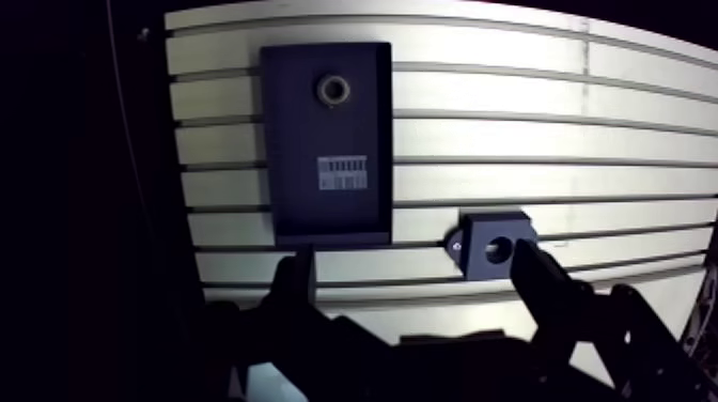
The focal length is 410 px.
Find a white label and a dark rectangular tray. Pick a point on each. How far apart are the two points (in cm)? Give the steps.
White label: pixel (343, 172), depth ≈ 43.0 cm
Dark rectangular tray: pixel (320, 139), depth ≈ 41.8 cm
Difference in the image plane ≈ 4.1 cm
Depth difference = 43.0 − 41.8 = 1.2 cm
Straight-line distance = √(difference in the image plane² + depth difference²) = √(4.1² + 1.2²) = 4.3 cm
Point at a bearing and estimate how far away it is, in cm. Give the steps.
Pixel: (337, 90)
Edge pixels: (316, 90), (349, 90)
Size in pixels = 349 − 316 = 33 px
Real size ≈ 3.2 cm
Depth = focal length × real size / size in pixels = 410 × 3.2 / 33 = 39.8 cm
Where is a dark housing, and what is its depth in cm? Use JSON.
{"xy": [477, 229], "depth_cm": 43.6}
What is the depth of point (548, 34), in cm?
39.0
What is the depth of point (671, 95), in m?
0.41
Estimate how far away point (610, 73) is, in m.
0.40
